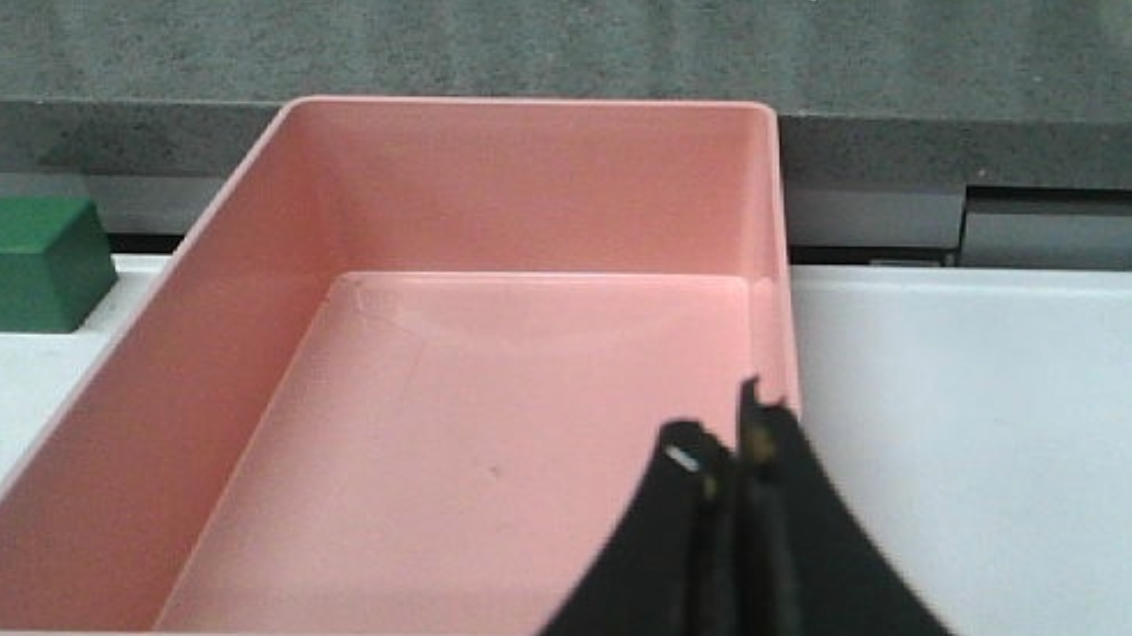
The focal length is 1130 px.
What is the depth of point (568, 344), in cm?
55.7
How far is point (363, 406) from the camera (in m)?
0.515
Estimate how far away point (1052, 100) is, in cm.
59.8
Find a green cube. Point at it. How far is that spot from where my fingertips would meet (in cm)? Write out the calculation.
Where the fingertips would meet: pixel (738, 503), depth ≈ 11.7 cm
Green cube: pixel (49, 270), depth ≈ 54.6 cm
Ahead = object depth − fingertip depth = 54.6 − 11.7 = 42.9 cm
Right of the fingertips ≈ -31.8 cm
Down from the fingertips ≈ 0.6 cm
Distance = √(ahead² + right² + down²) = √(42.9² + (-31.8)² + 0.6²) = 53.4 cm
